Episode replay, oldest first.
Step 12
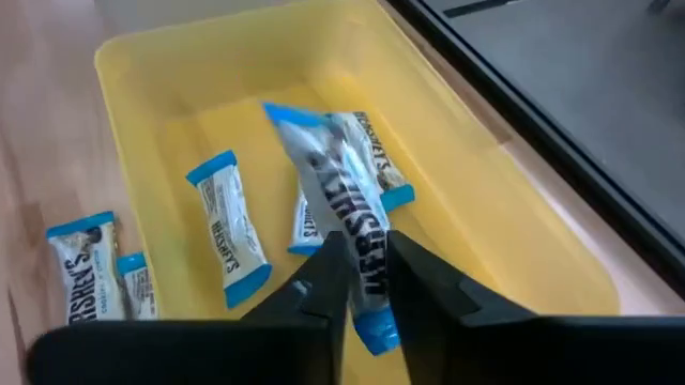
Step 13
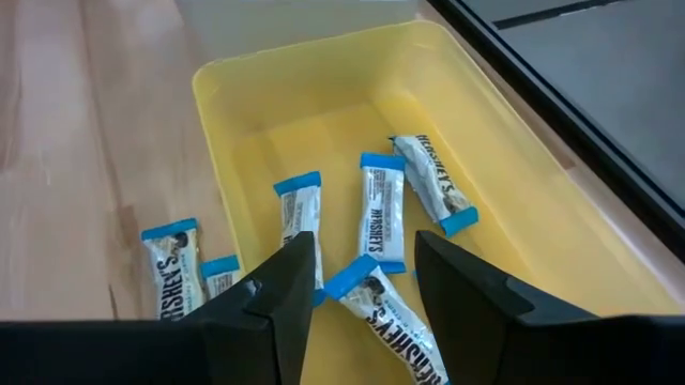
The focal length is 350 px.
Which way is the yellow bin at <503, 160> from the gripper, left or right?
right
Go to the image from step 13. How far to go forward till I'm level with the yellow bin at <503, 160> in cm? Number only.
13.9
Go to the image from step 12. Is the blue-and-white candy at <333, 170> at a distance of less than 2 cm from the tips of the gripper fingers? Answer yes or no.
No
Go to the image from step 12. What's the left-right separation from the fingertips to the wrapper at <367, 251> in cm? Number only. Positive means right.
-0.2
